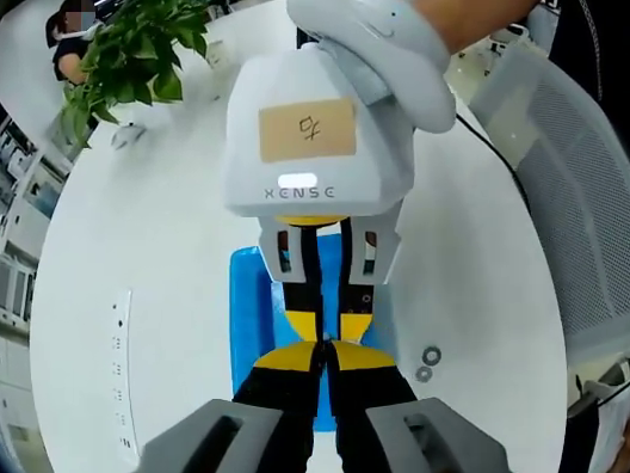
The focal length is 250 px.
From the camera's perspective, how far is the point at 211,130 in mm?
420

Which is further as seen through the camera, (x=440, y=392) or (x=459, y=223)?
(x=459, y=223)

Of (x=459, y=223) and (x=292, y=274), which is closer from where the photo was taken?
(x=292, y=274)

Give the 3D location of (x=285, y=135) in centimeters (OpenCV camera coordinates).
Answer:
(-0.8, -2.6, 6.3)

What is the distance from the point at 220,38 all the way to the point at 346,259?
1.074 metres

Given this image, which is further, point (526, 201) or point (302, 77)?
point (526, 201)

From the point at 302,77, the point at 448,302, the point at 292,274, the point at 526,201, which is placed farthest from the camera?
the point at 526,201

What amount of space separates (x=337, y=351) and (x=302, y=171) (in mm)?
82

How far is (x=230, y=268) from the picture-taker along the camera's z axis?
22.8cm

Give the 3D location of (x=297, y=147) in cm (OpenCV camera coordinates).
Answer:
(-0.5, -2.3, 6.3)

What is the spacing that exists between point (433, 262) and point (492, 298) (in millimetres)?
80

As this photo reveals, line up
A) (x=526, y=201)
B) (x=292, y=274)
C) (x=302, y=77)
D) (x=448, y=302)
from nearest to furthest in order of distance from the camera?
1. (x=302, y=77)
2. (x=292, y=274)
3. (x=448, y=302)
4. (x=526, y=201)

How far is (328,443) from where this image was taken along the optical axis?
0.615 feet

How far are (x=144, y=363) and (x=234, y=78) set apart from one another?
1.998ft

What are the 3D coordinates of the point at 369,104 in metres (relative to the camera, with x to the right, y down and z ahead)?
(0.015, -0.037, 0.063)

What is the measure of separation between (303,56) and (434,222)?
9.86 inches

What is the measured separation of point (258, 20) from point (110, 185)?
0.888 m

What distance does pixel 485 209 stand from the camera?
258 millimetres

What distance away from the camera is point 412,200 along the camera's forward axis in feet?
0.926

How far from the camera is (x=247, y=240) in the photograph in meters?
0.302

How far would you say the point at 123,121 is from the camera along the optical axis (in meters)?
0.446

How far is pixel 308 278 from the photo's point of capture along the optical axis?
15.6 centimetres

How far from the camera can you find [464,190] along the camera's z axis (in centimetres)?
27.4
